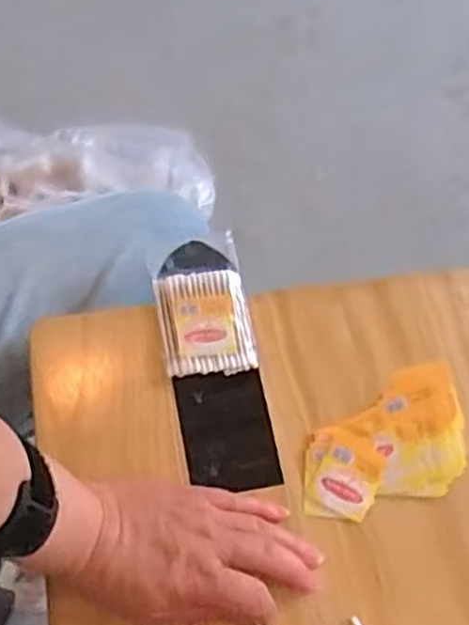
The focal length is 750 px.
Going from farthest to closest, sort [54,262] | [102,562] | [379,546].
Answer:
[54,262] → [379,546] → [102,562]

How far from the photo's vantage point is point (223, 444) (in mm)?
499

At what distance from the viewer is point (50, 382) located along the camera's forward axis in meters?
0.51

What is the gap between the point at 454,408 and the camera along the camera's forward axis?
1.670 ft

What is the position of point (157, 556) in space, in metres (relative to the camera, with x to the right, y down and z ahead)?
(-0.045, 0.141, 0.424)

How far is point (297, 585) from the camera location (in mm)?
464

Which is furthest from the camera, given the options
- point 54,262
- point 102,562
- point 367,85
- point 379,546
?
point 367,85

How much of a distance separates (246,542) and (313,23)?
96.3 centimetres

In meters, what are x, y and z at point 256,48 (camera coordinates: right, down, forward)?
(0.032, -0.410, 1.170)

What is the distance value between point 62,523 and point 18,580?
0.48 meters

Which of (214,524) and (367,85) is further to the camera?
(367,85)

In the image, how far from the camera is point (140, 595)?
1.390 feet

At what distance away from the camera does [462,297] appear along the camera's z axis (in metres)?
0.54

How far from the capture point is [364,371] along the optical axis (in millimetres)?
525

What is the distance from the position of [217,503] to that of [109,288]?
0.609 feet

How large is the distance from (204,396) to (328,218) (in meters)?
0.70

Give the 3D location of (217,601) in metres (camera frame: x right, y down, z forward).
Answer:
(-0.010, 0.169, 0.431)

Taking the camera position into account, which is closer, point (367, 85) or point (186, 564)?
point (186, 564)

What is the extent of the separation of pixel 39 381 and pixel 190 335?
4.29 inches

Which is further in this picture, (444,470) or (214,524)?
(444,470)

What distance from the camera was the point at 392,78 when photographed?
1191 mm

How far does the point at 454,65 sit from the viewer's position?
1.20m

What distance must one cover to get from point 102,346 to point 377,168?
2.508 ft
